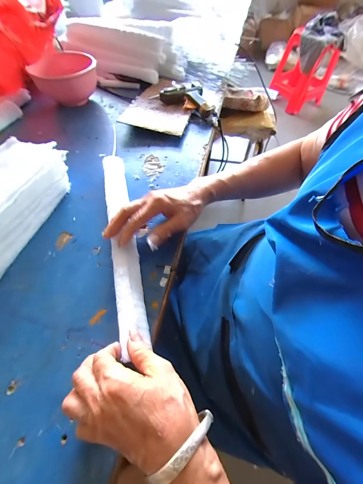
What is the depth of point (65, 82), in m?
0.476
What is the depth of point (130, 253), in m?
0.292
